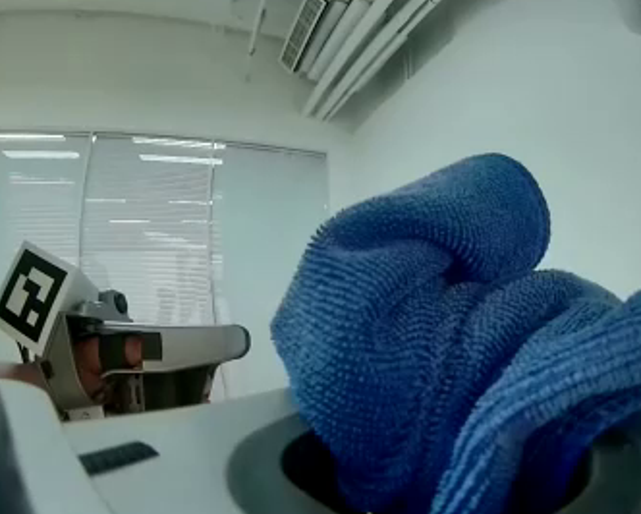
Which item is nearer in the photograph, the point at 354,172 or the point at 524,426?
the point at 524,426

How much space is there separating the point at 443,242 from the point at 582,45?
1.518 metres

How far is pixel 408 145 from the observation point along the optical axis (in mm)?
2056

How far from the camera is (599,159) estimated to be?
0.743 metres

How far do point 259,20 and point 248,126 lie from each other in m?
0.961

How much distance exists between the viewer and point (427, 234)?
76 millimetres

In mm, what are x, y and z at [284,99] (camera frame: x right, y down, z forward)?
(-444, -1549, 2832)

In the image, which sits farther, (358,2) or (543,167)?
(358,2)

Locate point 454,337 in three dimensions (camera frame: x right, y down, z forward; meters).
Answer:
(0.034, 0.023, 0.072)

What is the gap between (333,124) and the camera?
2.972 m

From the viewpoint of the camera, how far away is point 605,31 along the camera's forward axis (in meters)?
0.588

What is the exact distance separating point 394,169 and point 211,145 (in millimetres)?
1677

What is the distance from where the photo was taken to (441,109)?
65.71 inches

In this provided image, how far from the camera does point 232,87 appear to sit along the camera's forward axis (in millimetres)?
2694

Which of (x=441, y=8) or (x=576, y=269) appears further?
(x=441, y=8)

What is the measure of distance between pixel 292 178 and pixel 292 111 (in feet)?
2.305

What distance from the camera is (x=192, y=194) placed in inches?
103.89
